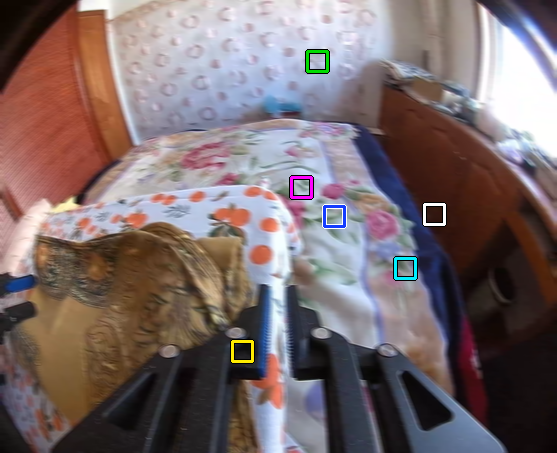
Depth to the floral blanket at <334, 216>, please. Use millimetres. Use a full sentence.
The floral blanket at <334, 216> has a depth from the camera of 585 millimeters.

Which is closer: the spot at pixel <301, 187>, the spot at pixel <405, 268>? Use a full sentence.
Checking the spot at pixel <301, 187> against the spot at pixel <405, 268>, the one with less depth is the spot at pixel <405, 268>.

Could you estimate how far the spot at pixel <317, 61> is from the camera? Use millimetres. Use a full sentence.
From where the picture was taken, the spot at pixel <317, 61> is about 1310 millimeters away.

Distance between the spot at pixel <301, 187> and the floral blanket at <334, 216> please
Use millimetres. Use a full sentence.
The estimated distance from the floral blanket at <334, 216> to the spot at pixel <301, 187> is 171 millimeters.

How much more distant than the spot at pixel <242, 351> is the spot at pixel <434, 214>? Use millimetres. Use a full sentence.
Subtracting the depth of the spot at pixel <242, 351> from that of the spot at pixel <434, 214> gives 1005 millimeters.

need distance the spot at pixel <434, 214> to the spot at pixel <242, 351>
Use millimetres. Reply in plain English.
Straight-line distance, the spot at pixel <434, 214> to the spot at pixel <242, 351>: 1423 millimeters.

